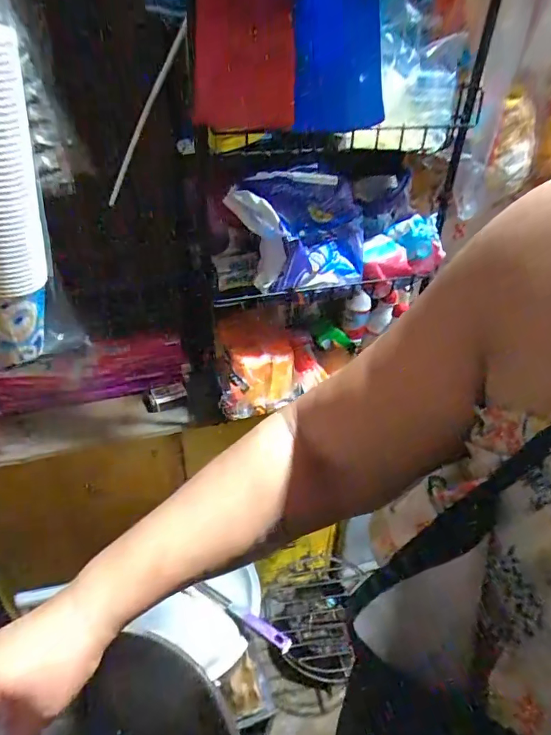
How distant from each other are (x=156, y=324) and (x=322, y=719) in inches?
40.98

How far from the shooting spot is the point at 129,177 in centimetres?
47.0

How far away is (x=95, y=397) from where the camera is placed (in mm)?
715

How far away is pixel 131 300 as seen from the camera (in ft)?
2.145

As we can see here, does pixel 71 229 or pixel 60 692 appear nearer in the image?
pixel 60 692

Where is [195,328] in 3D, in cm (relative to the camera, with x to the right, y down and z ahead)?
(-12.4, -6.1, 71.8)

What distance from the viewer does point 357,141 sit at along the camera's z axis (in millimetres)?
470

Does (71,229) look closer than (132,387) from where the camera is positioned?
Yes

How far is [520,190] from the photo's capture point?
2.130 feet

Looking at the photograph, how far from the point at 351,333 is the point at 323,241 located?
0.835 feet

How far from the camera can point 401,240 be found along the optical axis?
0.587 m

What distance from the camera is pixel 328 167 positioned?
528 millimetres

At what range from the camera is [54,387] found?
0.684 meters

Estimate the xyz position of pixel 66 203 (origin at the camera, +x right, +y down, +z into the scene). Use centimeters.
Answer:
(-22.0, -17.3, 48.8)

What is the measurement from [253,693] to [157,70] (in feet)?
3.622

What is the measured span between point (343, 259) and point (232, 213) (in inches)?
5.92

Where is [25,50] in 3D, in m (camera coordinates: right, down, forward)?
(-0.209, -0.265, 0.387)

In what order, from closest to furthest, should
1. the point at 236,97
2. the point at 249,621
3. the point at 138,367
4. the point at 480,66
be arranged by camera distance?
the point at 236,97 → the point at 480,66 → the point at 138,367 → the point at 249,621

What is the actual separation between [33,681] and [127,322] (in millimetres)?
458

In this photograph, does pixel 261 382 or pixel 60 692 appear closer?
pixel 60 692

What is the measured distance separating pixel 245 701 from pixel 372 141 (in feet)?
3.474

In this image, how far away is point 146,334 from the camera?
70.3 centimetres

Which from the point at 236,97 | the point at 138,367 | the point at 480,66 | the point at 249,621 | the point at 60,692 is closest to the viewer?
the point at 60,692
